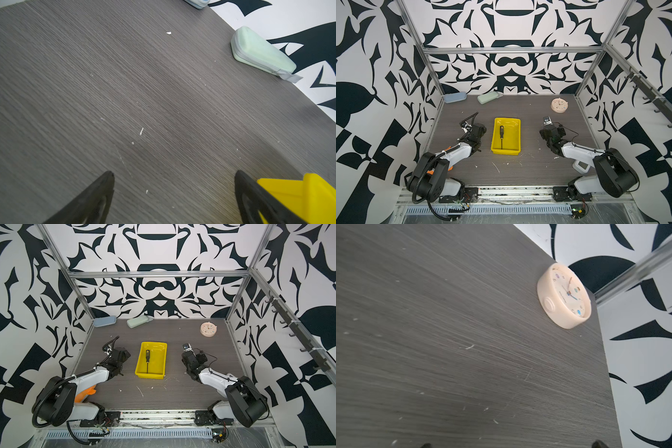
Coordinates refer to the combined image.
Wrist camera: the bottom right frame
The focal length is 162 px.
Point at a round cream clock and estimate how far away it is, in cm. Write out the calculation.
Position in the image: (564, 296)
Edges: (547, 269), (578, 324)
Span in the image = √((578 - 547)² + (324 - 269)²) = 63 px
Actual span ≈ 11.2 cm
Depth = focal length × actual span / span in the image = 162 × 11.2 / 63 = 28.8 cm
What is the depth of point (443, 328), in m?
0.184
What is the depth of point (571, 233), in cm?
39.2
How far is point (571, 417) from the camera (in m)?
0.249
